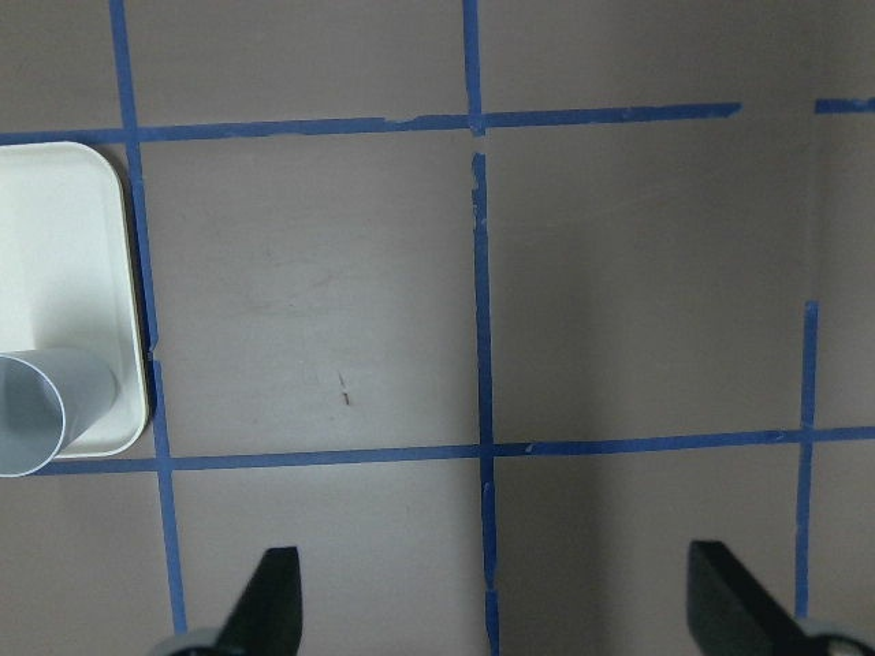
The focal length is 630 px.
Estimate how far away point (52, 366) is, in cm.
39.6
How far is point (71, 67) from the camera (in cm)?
43.4
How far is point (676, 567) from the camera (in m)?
0.493
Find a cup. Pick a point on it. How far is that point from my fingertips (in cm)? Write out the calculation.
Where the fingertips would meet: at (490, 557), depth ≈ 16.0 cm
Cup: at (56, 390), depth ≈ 38.0 cm
Forward = object depth - fingertip depth = 38.0 - 16.0 = 22.0 cm
Right of the fingertips ≈ -24.3 cm
Down from the fingertips ≈ -2.2 cm
Total distance = √(forward² + right² + down²) = √(22.0² + (-24.3)² + (-2.2)²) = 32.9 cm
